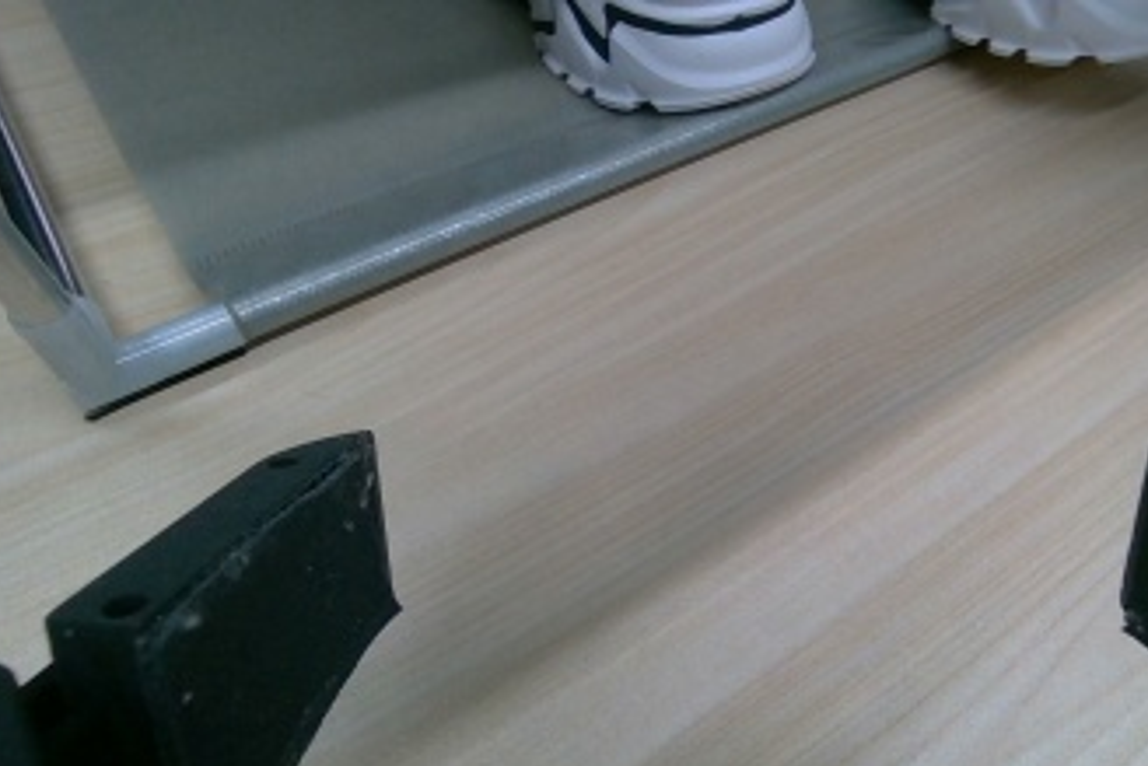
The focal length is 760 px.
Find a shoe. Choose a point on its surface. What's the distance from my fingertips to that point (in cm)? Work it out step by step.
Where the fingertips would meet: pixel (750, 470), depth ≈ 11.4 cm
Shoe: pixel (663, 54), depth ≈ 22.1 cm
Forward = object depth - fingertip depth = 22.1 - 11.4 = 10.7 cm
Right of the fingertips ≈ -1.6 cm
Down from the fingertips ≈ -11.4 cm
Distance = √(forward² + right² + down²) = √(10.7² + (-1.6)² + (-11.4)²) = 15.7 cm
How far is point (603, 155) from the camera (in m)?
0.22
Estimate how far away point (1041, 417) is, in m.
0.19
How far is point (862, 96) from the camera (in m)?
0.27
